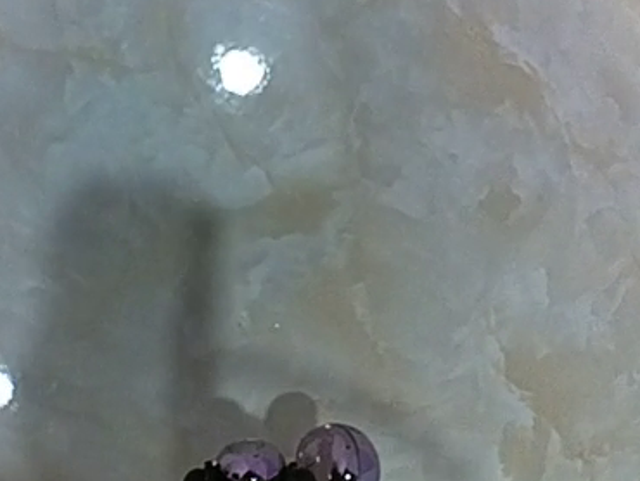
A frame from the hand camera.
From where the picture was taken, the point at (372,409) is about 0.14m away.
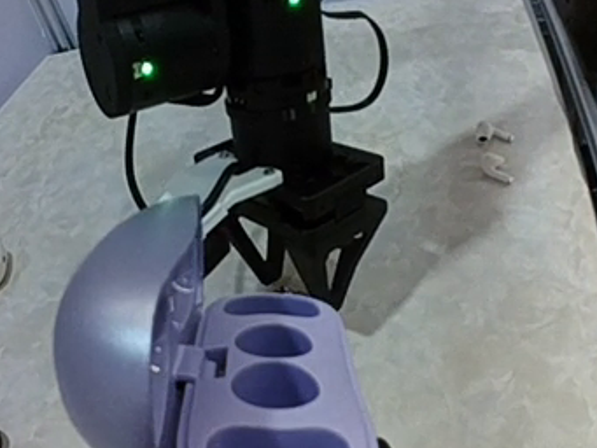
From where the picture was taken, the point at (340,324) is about 0.11m away.
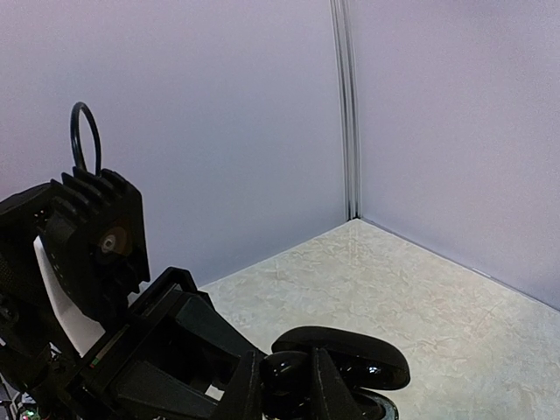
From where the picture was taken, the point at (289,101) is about 0.63m away.
